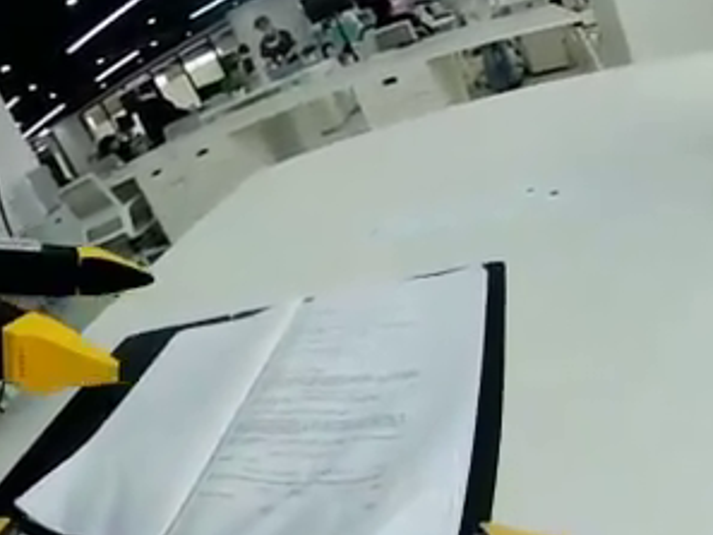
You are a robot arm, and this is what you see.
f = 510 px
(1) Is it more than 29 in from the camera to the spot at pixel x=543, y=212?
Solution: No
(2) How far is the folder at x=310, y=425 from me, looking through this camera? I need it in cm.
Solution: Roughly 33.7 cm
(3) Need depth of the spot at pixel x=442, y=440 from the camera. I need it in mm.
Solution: Roughly 284 mm
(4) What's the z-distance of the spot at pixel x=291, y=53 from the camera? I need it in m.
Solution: Roughly 5.523 m
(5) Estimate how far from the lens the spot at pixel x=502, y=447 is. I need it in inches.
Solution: Roughly 10.8 in
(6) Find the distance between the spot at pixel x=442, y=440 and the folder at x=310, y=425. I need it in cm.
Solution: Roughly 9.9 cm
